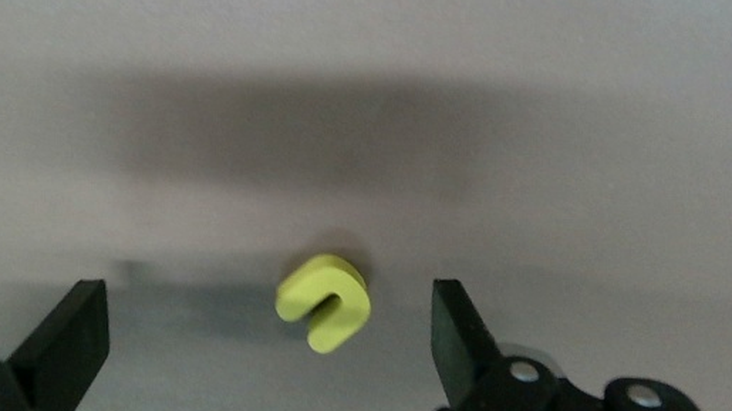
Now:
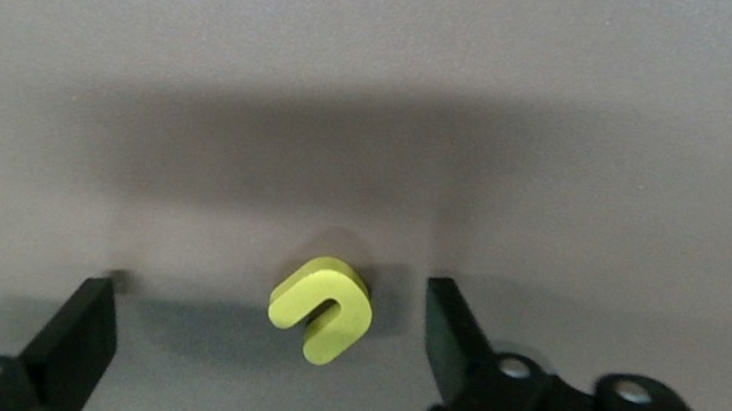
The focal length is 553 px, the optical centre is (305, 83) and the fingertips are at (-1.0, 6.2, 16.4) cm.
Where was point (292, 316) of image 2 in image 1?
[297, 310]
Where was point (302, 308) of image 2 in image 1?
[306, 304]
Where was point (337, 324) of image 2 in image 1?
[339, 316]
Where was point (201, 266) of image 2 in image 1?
[205, 257]
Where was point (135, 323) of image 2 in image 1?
[139, 306]
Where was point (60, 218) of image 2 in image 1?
[60, 207]
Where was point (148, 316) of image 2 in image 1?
[152, 300]
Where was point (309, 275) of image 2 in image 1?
[312, 272]
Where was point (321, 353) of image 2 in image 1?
[325, 343]
